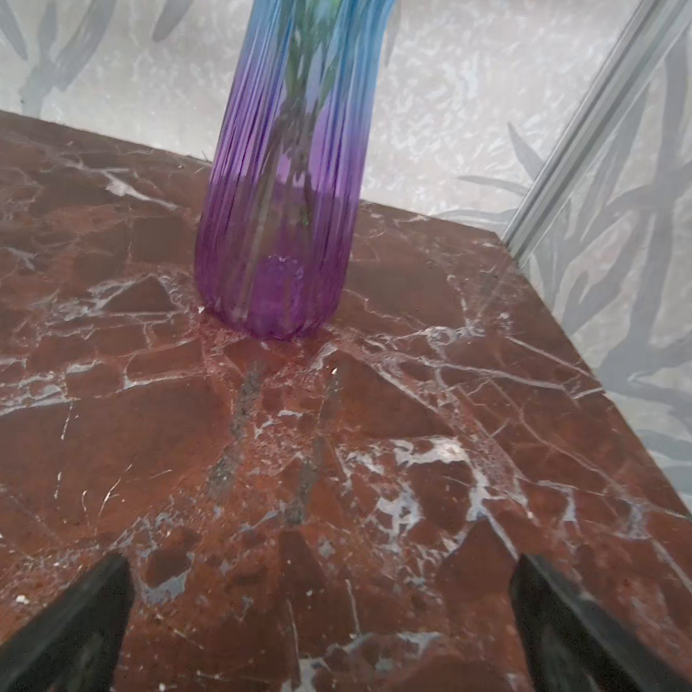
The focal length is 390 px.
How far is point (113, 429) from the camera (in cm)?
20.0
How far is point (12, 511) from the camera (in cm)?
16.5
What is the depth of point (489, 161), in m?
0.48
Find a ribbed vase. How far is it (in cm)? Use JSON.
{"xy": [281, 228], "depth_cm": 22.6}
